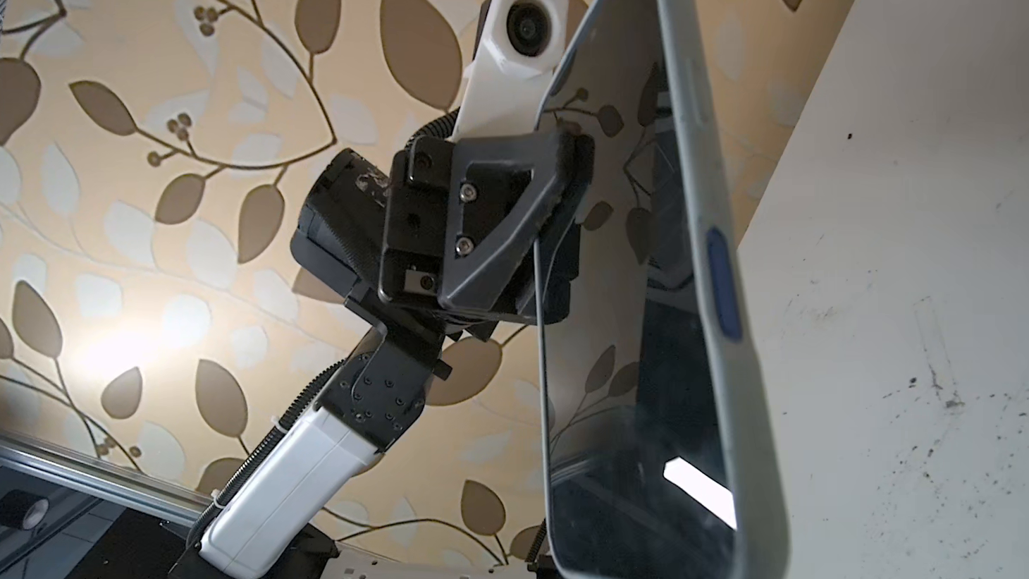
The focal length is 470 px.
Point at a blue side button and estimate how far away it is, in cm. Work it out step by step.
Pixel: (717, 246)
Edge pixels: (713, 227), (732, 340)
Size in the image = √((732 − 713)² + (340 − 227)²) = 115 px
Real size ≈ 2.1 cm
Depth = focal length × real size / size in the image = 470 × 2.1 / 115 = 8.6 cm
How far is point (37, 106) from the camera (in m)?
0.576
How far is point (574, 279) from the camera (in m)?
0.148
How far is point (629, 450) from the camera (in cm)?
10.8
